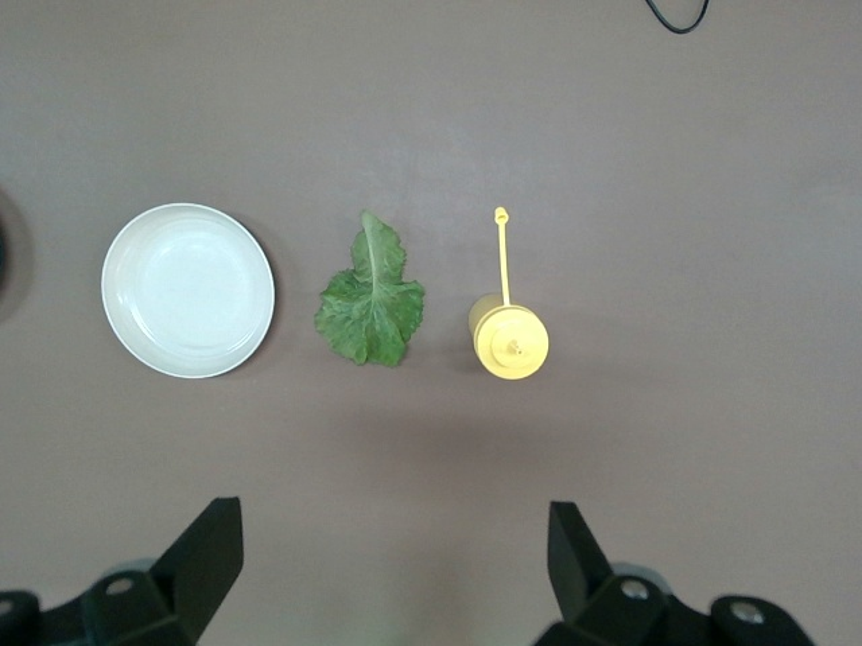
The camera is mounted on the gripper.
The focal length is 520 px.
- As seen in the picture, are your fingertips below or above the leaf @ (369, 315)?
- Below.
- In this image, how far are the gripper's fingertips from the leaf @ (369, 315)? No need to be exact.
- 0.45 metres.
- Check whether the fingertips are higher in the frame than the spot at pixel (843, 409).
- No.
